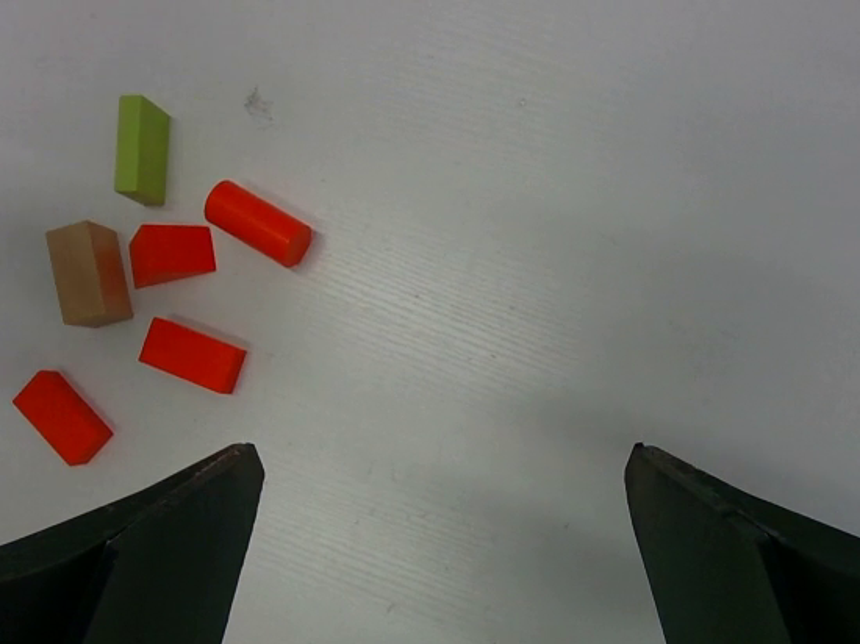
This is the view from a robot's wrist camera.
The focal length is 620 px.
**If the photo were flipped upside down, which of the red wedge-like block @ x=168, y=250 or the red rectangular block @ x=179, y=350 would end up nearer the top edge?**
The red rectangular block

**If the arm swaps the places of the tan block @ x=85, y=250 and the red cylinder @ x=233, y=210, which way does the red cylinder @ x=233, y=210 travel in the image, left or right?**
Left

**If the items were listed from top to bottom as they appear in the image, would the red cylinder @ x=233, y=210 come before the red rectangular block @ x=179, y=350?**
Yes

